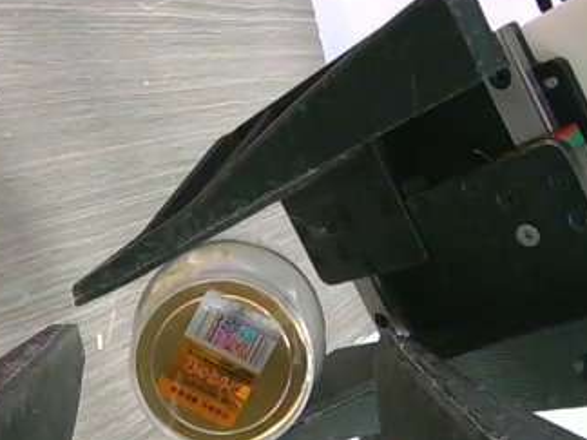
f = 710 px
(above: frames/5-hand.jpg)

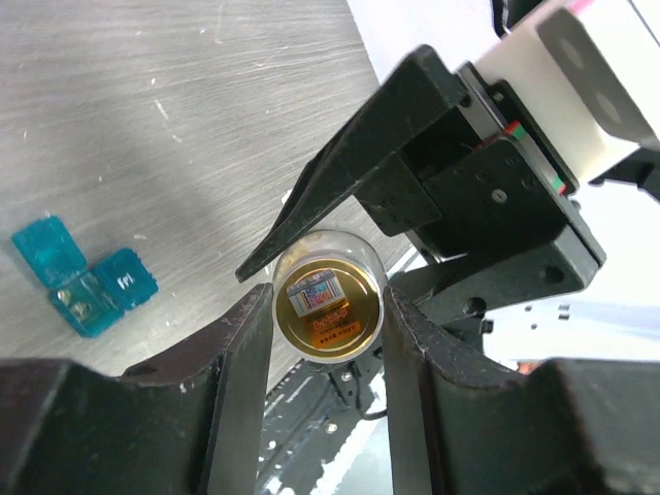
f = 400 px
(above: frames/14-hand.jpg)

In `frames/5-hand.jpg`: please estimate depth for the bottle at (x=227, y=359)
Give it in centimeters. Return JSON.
{"estimate_cm": 15.0}
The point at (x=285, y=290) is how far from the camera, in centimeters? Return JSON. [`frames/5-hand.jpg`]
{"estimate_cm": 15.7}
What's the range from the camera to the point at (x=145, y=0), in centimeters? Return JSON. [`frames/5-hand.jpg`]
{"estimate_cm": 47.2}
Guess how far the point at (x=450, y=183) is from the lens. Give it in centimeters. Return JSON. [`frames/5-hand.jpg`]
{"estimate_cm": 18.4}
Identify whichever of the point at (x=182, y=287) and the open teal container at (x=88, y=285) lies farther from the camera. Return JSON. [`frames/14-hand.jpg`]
{"estimate": "point at (x=182, y=287)"}
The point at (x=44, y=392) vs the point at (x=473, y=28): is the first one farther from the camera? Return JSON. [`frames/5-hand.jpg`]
{"estimate": false}
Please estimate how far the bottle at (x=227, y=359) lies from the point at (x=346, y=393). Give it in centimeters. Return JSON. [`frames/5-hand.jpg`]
{"estimate_cm": 4.4}
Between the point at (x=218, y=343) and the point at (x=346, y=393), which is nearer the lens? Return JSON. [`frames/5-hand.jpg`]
{"estimate": "point at (x=218, y=343)"}
